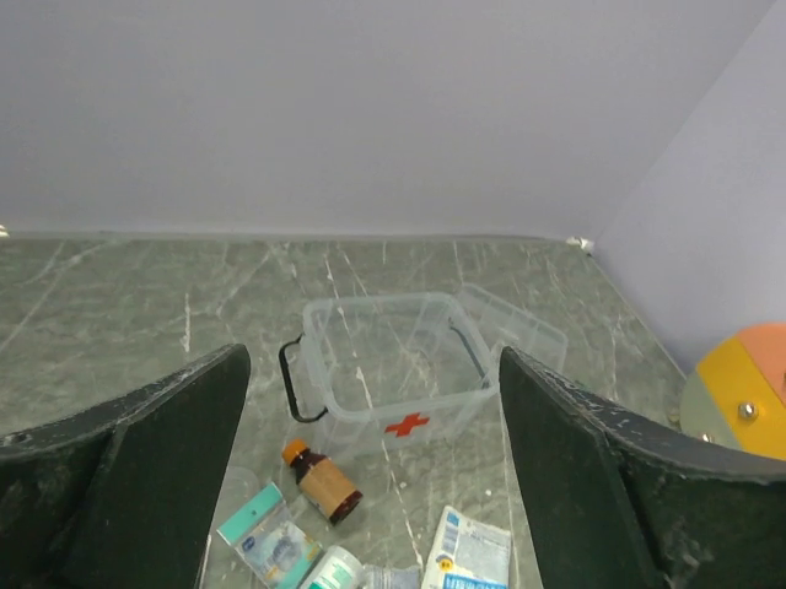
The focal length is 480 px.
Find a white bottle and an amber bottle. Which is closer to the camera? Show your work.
White bottle: pixel (339, 571), depth ~ 45.7 cm
Amber bottle: pixel (323, 484), depth ~ 51.2 cm
Compare the depths: 45.7 < 51.2
Closer: white bottle
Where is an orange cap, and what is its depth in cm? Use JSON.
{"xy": [296, 447], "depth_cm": 54.0}
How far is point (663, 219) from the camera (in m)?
0.96
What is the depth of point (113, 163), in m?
0.67
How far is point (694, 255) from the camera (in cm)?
90.1
